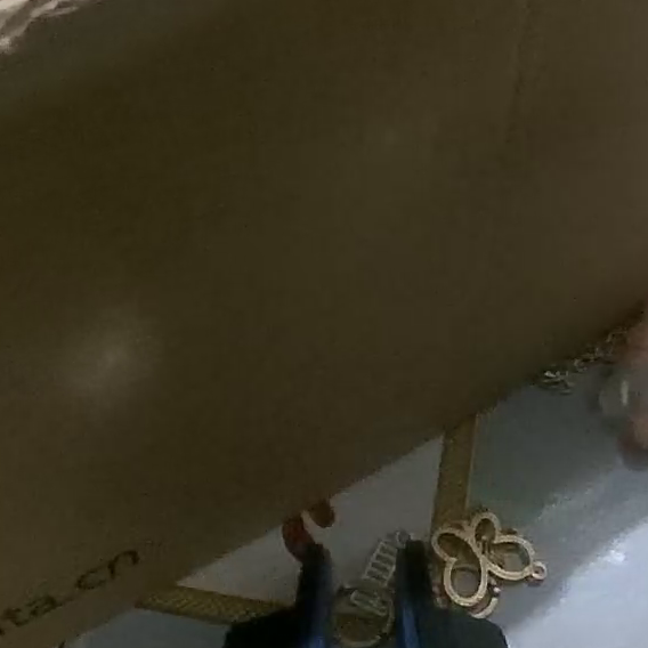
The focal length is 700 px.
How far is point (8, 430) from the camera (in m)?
0.072
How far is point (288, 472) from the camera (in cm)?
12.1
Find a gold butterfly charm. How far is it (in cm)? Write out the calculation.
Position in the image: (476, 551)
Edges: (456, 522), (501, 591)
Size in pixels = √((501 − 456)² + (591 − 522)²) = 82 px
True size ≈ 1.6 cm
Distance = focal length × true size / size in pixels = 700 × 1.6 / 82 = 13.7 cm
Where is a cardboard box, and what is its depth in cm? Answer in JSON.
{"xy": [89, 277], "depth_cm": 6.3}
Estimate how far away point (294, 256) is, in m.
0.078
